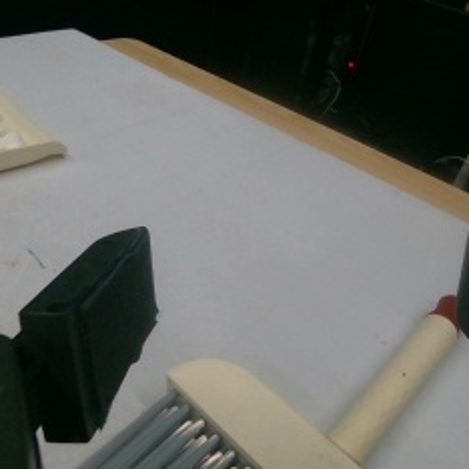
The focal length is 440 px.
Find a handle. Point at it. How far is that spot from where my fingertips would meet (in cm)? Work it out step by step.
Where the fingertips would meet: pixel (306, 265), depth ≈ 11.2 cm
Handle: pixel (355, 435), depth ≈ 20.5 cm
Forward = object depth - fingertip depth = 20.5 - 11.2 = 9.3 cm
Right of the fingertips ≈ 3.1 cm
Down from the fingertips ≈ 8.6 cm
Distance = sqrt(forward^2 + right^2 + down^2) = sqrt(9.3^2 + 3.1^2 + 8.6^2) = 13.0 cm
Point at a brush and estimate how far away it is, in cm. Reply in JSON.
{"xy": [221, 431], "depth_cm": 18.6}
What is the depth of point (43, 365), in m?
0.066
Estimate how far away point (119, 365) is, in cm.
7.9
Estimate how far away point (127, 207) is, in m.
0.326
